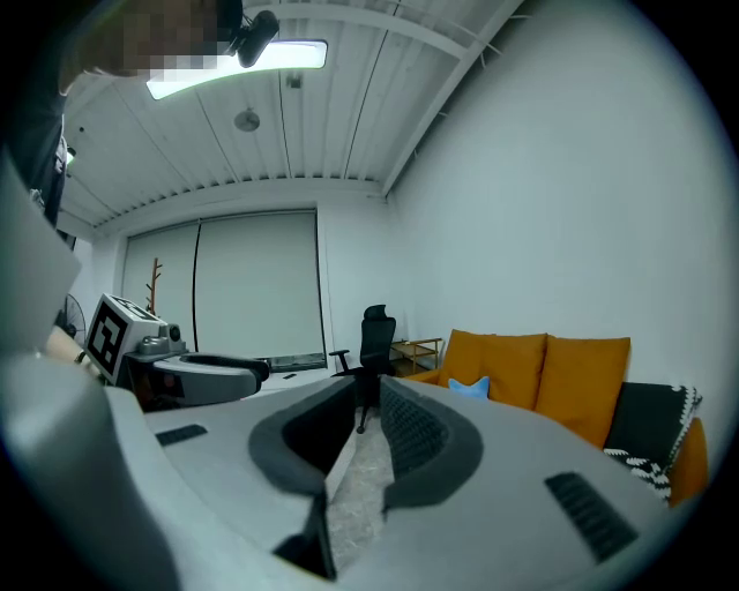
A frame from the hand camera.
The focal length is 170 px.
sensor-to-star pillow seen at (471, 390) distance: 3 feet
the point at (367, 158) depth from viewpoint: 6 feet
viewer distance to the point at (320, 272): 7 feet
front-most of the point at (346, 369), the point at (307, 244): the point at (346, 369)
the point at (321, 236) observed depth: 7 feet
